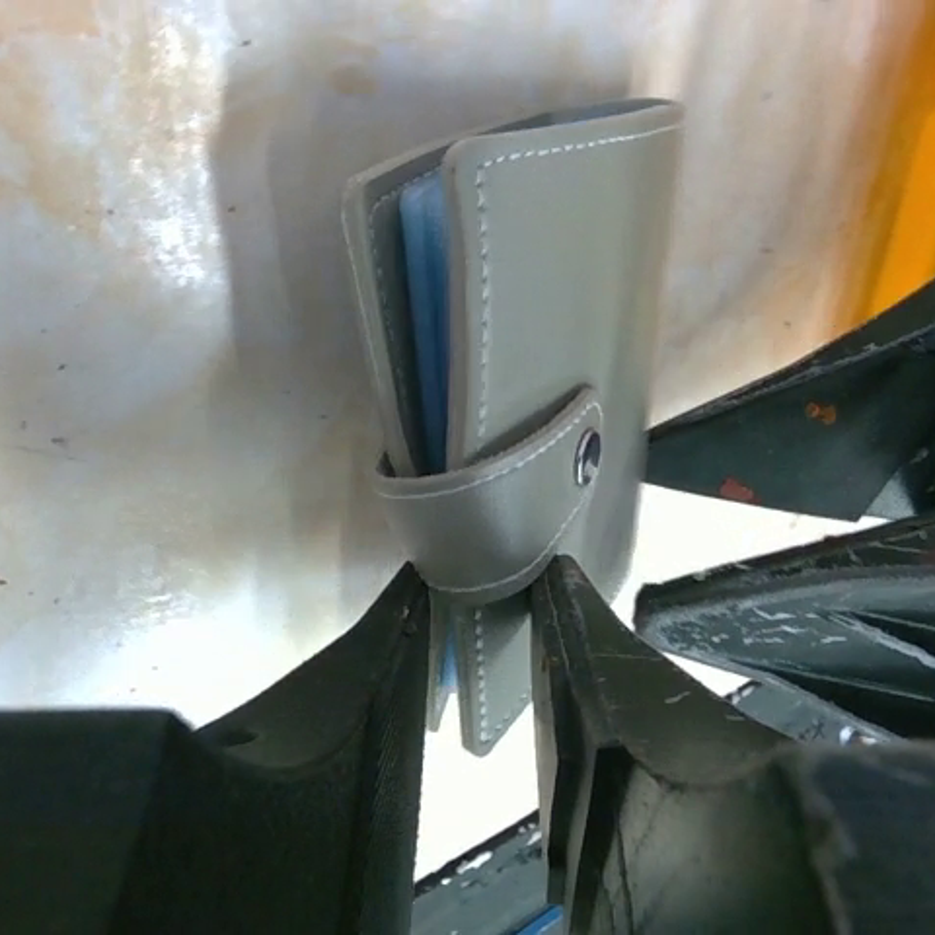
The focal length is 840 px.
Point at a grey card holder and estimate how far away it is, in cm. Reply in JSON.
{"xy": [554, 180], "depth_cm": 11.7}
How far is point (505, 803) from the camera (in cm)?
26.6
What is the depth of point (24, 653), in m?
0.130
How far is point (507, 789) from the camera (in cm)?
26.2
